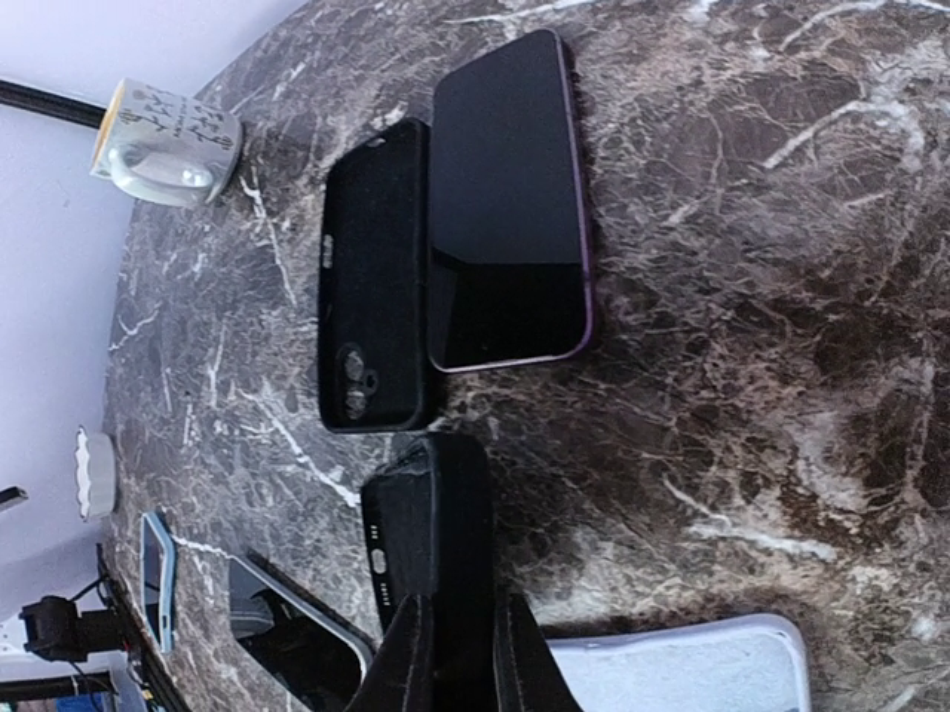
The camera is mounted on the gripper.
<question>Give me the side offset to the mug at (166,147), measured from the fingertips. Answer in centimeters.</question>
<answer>23.4 centimeters left</answer>
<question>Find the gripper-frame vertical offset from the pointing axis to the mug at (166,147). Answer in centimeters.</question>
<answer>9.3 centimeters up</answer>
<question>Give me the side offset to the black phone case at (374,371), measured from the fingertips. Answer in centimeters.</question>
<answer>4.1 centimeters left</answer>
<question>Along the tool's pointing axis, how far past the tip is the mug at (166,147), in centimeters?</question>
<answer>around 31.0 centimeters</answer>
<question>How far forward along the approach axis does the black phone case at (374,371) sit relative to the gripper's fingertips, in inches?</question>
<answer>around 5.7 inches</answer>
